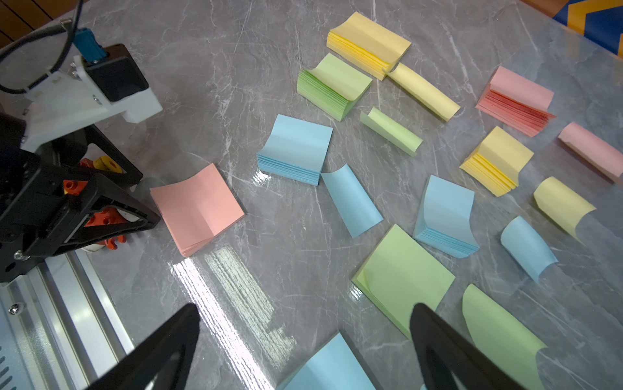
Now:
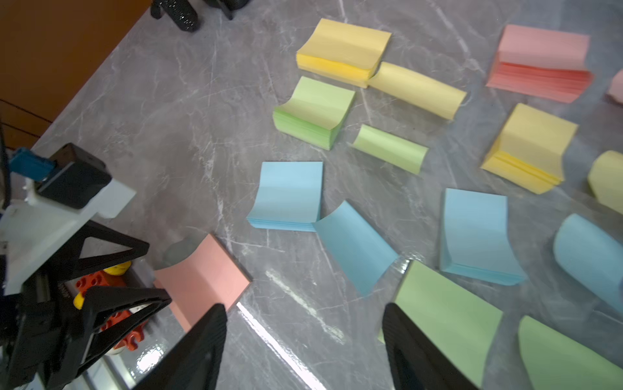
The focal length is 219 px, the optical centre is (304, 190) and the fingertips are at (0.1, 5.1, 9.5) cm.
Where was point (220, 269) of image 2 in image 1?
[217, 198]
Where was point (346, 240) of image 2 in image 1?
[341, 196]
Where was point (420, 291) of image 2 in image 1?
[394, 251]
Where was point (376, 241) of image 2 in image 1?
[366, 204]
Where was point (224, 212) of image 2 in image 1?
[231, 149]
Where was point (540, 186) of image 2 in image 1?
[500, 190]
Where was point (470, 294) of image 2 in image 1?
[434, 259]
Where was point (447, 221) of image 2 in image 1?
[426, 200]
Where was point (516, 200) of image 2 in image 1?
[480, 197]
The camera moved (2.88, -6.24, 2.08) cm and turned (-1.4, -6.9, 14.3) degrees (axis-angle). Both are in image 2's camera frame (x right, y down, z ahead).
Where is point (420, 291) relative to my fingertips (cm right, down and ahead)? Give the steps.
In image 1: (394, 251)
Lens distortion: small
Without the rotation = (394, 251) rotated by (1.4, 6.9, -14.3) degrees = (438, 220)
Disparity in y = 220 - 291 = -71 px
Pixels from centre = 220 - 190 = 30 px
Depth = (focal length * move down - pixels from centre * move ahead) / disparity = (219 * (-6.24) - 30 * 2.08) / (-71) = (-1366.56 - 62.4) / (-71) = -1428.96 / (-71) = 20.1 cm
Right of the camera ~ 10.7 cm
Down from the camera ~ 8.7 cm
Offset = (right, down, depth) - fingertips = (10.7, 8.7, 20.1) - (0.1, 5.1, 9.5) = (10.6, 3.6, 10.6) cm
Between the fingers? no
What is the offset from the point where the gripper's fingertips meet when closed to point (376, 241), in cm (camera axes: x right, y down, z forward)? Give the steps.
In image 1: (366, 204)
Lens distortion: small
Without the rotation = (366, 204) rotated by (1.4, 6.9, -14.3) degrees = (396, 179)
Disparity in y = 179 - 241 = -62 px
Pixels from centre = 179 - 190 = -11 px
Depth = (focal length * move down - pixels from centre * move ahead) / disparity = (219 * (-6.24) - (-11) * 2.08) / (-62) = (-1366.56 - (-22.88)) / (-62) = -1343.68 / (-62) = 21.7 cm
Right of the camera ~ 7.2 cm
Down from the camera ~ 4.8 cm
Offset = (right, down, depth) - fingertips = (7.2, 4.8, 21.7) - (0.1, 5.1, 9.5) = (7.1, -0.3, 12.2) cm
Between the fingers? no
